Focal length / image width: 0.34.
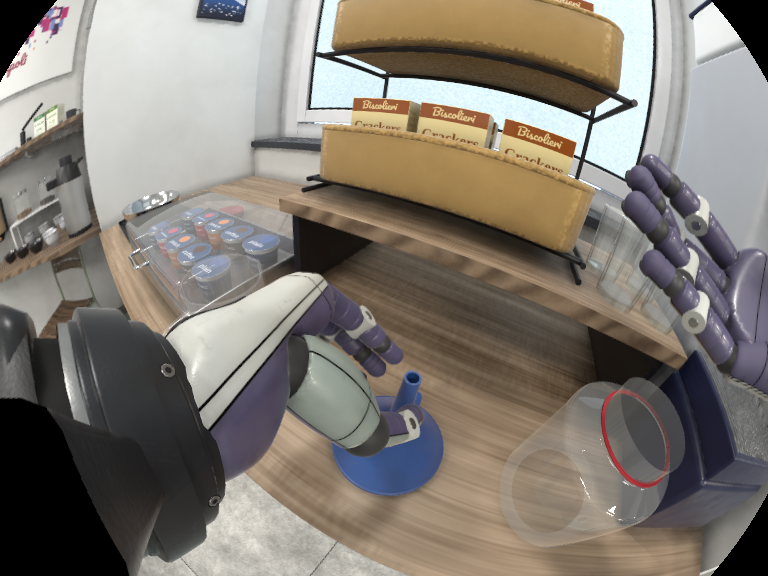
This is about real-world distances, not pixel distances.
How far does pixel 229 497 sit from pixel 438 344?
3.604 feet

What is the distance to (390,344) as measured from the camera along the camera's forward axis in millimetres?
174

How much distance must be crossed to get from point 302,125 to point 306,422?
1.410 metres

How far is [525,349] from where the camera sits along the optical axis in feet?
1.221

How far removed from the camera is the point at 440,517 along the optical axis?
0.174 m

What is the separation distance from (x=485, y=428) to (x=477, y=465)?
0.049 metres

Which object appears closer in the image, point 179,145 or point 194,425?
point 194,425

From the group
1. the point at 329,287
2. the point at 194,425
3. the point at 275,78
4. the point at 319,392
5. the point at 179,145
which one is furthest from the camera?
the point at 275,78

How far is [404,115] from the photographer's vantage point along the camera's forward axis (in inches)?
10.80

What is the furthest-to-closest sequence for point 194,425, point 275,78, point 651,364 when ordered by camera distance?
point 275,78
point 651,364
point 194,425

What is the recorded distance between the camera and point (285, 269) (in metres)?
0.427

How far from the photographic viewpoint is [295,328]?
0.085 meters

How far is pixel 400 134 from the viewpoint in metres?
0.253

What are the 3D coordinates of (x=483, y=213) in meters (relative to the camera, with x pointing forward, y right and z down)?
(0.255, 0.105, -0.078)

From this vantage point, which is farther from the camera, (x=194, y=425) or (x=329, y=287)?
(x=329, y=287)

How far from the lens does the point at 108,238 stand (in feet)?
1.658

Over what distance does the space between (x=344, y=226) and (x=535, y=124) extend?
0.846 metres

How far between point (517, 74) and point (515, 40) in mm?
84

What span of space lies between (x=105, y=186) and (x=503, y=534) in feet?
4.248

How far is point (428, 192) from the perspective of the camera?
10.78 inches

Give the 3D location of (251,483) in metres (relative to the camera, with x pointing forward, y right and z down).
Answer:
(0.776, -0.548, 0.808)

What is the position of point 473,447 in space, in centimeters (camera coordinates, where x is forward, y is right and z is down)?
(23.9, 9.8, 17.4)

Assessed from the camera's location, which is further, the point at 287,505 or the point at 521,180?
the point at 521,180
